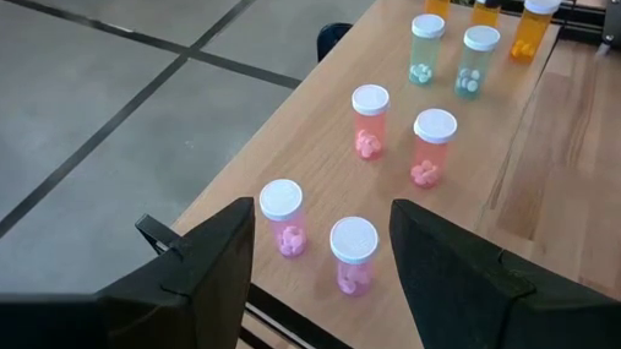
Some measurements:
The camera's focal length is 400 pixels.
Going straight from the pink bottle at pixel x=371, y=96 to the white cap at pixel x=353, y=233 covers eleven centimetres.
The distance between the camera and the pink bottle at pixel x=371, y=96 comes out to twenty-nine centimetres.
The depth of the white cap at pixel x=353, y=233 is twenty-two centimetres.
